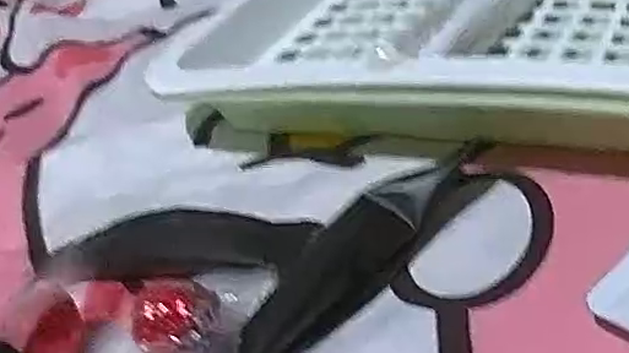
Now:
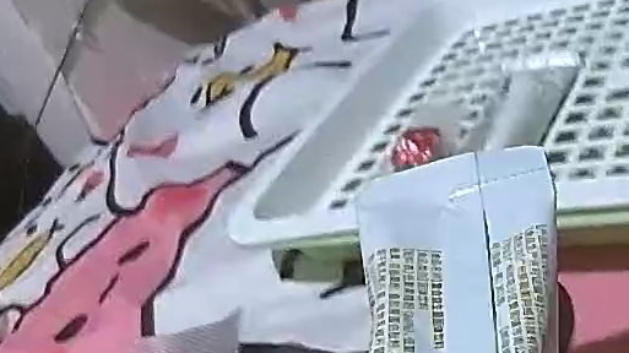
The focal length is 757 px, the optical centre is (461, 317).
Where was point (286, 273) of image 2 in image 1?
[201, 140]
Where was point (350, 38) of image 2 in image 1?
out of view
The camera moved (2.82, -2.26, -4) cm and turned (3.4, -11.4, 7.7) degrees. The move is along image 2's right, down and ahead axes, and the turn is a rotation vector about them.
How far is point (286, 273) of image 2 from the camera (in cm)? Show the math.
Same point in image 1: (201, 140)
Lens distortion: too large to triangulate
Estimated depth ≈ 34.7 cm
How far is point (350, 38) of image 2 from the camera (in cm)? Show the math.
Same point in image 1: out of view, so can't triangulate
Estimated depth ≈ 58.8 cm
